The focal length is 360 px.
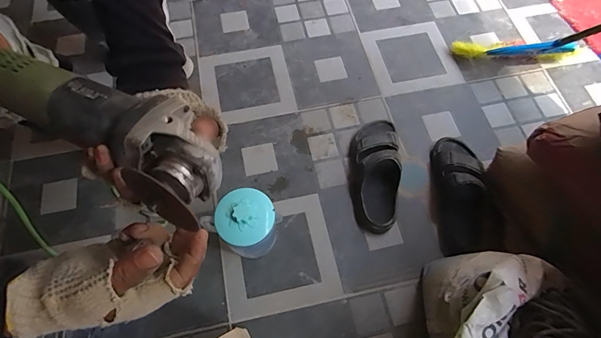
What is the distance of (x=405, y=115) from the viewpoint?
1042mm

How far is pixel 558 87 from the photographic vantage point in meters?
1.11

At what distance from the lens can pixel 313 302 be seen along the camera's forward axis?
81.3 centimetres

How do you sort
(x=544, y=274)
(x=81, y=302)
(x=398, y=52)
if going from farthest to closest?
(x=398, y=52)
(x=544, y=274)
(x=81, y=302)

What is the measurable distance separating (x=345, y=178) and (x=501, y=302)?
0.47 meters

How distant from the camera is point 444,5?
125.0cm

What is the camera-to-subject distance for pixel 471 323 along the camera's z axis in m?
0.53

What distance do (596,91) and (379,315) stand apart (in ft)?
3.10

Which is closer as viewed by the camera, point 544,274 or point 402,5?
point 544,274

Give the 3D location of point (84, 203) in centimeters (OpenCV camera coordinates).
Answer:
(-54.0, 8.6, 91.0)

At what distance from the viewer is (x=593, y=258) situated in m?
0.68

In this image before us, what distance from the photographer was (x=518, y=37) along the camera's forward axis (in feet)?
3.82

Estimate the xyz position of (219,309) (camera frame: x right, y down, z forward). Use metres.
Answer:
(-0.178, 0.311, 0.805)

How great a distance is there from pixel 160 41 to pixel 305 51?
834 mm

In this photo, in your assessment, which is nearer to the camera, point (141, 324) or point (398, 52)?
point (141, 324)

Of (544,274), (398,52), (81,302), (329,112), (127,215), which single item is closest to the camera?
(81,302)

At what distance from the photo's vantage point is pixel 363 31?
1177 millimetres

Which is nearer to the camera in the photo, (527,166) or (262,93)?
(527,166)

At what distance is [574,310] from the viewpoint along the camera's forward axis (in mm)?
567

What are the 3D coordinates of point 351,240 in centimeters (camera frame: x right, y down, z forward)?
(12.1, 17.1, 86.9)

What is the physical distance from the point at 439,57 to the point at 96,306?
3.753 ft

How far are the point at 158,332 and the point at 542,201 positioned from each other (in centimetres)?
84.3

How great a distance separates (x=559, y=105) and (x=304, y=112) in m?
0.76
